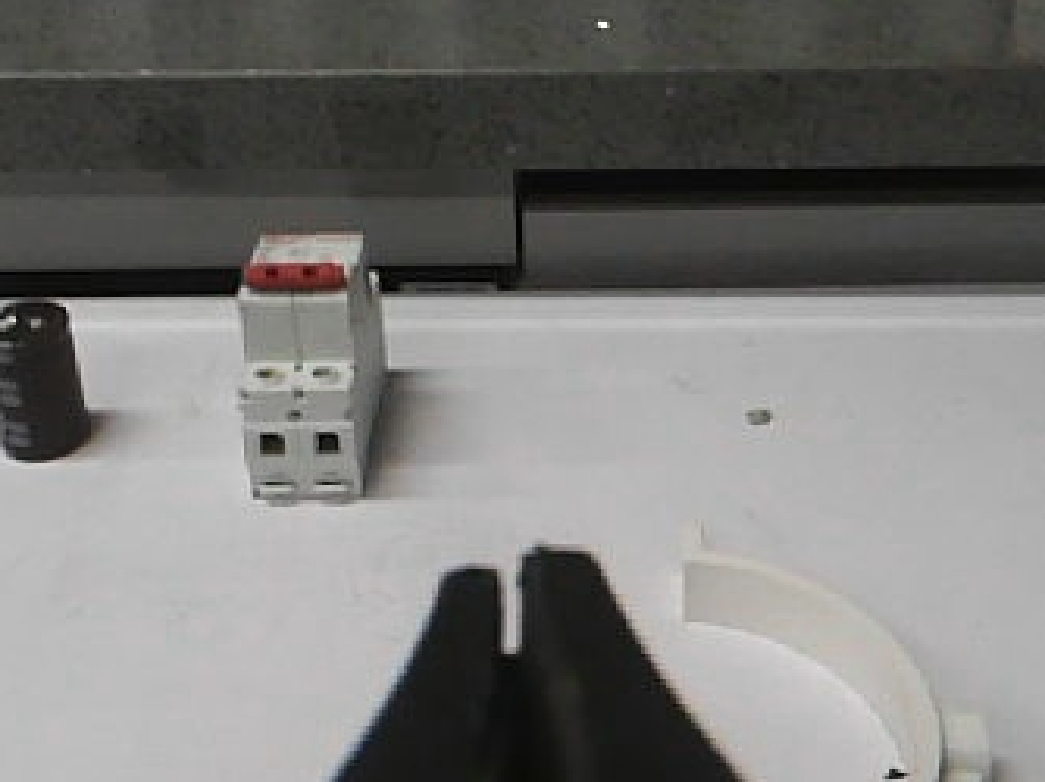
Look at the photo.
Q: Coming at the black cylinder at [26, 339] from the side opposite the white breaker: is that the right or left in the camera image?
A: left
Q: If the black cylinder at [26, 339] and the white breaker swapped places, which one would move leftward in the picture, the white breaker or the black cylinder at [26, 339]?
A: the white breaker
